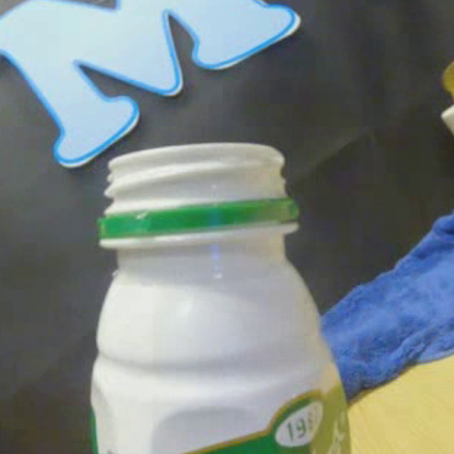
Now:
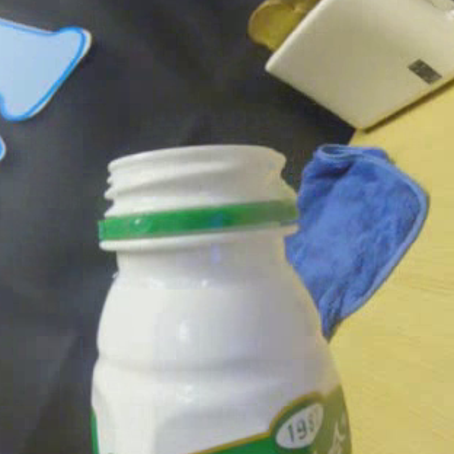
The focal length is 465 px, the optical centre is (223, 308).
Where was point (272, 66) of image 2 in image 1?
[449, 116]
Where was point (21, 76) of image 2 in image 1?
[223, 31]
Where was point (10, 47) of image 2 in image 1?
[224, 2]
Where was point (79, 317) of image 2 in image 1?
hidden
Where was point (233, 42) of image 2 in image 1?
[423, 80]
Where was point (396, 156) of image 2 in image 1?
out of view
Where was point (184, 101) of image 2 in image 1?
[360, 113]
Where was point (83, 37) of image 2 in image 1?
[292, 19]
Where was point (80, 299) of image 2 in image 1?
hidden
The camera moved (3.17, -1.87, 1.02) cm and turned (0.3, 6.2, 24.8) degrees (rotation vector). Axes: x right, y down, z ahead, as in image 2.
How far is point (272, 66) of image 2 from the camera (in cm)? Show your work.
Same point in image 1: (449, 116)
Lens distortion: too large to triangulate
Depth ≈ 45.7 cm
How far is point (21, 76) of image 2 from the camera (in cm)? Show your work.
Same point in image 1: (223, 31)
Lens distortion: too large to triangulate
Depth ≈ 43.9 cm
